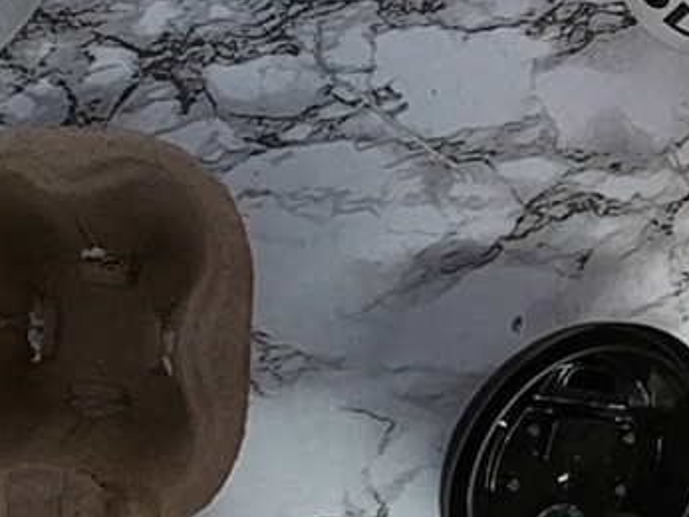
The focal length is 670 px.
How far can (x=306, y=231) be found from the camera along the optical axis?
0.215 metres

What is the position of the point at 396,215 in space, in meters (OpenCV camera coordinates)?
(0.017, -0.014, 0.216)

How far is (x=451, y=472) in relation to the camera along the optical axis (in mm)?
158

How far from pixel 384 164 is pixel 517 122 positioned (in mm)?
49

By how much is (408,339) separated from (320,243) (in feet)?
0.134

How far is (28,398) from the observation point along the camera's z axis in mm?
198

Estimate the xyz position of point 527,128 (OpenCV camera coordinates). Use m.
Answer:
(0.062, -0.045, 0.221)

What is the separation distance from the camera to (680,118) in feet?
0.733

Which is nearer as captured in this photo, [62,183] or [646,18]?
[62,183]

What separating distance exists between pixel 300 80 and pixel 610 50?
4.52 inches

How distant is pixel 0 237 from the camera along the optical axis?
0.607 feet

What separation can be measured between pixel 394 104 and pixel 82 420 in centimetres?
14.3

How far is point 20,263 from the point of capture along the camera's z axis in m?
0.196

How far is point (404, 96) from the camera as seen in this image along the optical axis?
0.728 feet

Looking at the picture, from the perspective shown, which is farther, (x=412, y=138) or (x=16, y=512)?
(x=412, y=138)

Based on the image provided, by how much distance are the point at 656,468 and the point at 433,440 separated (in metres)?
0.070

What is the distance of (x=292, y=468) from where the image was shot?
8.04 inches

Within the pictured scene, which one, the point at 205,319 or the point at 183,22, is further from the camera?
the point at 183,22

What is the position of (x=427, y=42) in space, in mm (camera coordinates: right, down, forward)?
(28, -75, 225)

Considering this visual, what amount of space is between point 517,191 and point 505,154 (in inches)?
0.54

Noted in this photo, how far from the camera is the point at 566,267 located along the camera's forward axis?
215 millimetres
